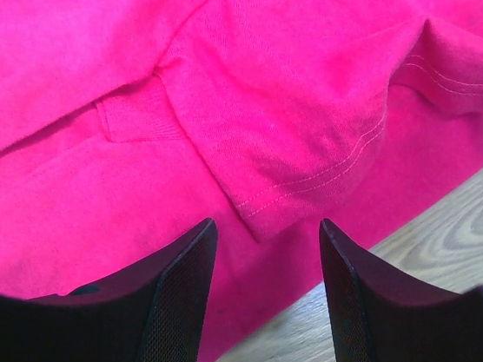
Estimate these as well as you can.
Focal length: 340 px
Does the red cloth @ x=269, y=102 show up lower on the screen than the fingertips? no
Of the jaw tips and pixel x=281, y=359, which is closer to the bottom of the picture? pixel x=281, y=359
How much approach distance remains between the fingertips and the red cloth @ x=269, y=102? 4.2 cm
